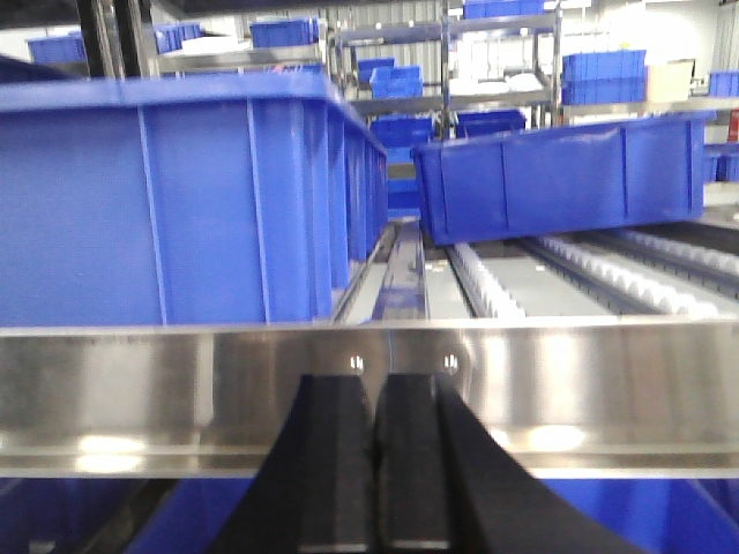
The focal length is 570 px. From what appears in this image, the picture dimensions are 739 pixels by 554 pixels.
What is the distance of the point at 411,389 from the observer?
106 millimetres

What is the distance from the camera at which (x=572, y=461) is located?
1.163ft

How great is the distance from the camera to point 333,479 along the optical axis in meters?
0.079

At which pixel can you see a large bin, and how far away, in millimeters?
[174, 196], 353 millimeters

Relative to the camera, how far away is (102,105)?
13.10 inches

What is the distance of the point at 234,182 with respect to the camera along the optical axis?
13.73 inches

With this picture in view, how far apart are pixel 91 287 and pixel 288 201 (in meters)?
0.140

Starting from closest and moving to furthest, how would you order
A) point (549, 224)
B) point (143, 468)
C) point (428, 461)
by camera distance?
point (428, 461) < point (143, 468) < point (549, 224)

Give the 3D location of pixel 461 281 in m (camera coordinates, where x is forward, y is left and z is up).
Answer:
(0.725, -0.118, -0.029)

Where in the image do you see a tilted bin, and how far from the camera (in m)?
[566,178], 0.961 m

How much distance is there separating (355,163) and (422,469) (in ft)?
1.808

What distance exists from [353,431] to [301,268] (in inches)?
10.80

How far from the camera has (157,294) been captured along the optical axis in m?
0.366

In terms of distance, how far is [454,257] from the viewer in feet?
2.951

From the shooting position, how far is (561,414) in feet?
1.152

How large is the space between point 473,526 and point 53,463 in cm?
33.3

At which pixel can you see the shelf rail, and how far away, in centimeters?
(174, 394), 36.0 centimeters

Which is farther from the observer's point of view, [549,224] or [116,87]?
[549,224]

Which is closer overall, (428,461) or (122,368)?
(428,461)

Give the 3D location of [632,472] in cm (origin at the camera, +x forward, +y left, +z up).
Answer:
(34.6, -15.9, -12.9)
